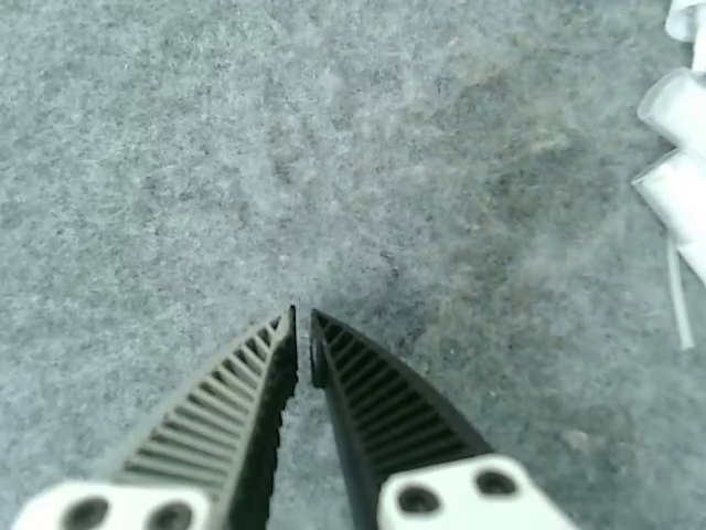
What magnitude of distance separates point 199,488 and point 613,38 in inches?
7.86

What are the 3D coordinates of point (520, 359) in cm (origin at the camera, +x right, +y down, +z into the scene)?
(5.1, 2.8, 15.2)

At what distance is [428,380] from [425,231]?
47 millimetres

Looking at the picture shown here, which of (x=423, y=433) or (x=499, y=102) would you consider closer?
(x=423, y=433)

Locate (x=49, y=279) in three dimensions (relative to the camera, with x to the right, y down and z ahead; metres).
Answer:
(-0.095, 0.004, 0.158)

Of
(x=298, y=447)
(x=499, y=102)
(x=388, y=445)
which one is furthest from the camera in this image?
(x=499, y=102)

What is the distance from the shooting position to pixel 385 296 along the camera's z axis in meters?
0.157

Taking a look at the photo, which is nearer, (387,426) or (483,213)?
(387,426)

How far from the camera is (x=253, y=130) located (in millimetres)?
172

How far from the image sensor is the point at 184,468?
0.086 meters

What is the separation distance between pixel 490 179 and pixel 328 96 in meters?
0.063

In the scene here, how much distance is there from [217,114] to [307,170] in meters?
0.038

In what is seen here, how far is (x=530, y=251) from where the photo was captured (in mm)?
161

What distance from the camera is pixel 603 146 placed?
17.1cm

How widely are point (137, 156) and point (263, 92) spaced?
48 millimetres

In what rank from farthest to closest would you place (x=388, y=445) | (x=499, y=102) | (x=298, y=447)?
(x=499, y=102) > (x=298, y=447) > (x=388, y=445)

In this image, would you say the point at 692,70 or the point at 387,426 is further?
the point at 692,70

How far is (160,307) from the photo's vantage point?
0.509 ft

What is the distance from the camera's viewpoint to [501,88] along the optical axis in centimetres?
17.7

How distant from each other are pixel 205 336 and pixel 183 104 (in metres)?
0.082

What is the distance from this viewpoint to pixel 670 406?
0.148 metres

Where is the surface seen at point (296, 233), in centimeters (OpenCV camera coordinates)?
(-1.8, -1.1, 16.2)

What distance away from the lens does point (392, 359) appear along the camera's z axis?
0.371 feet
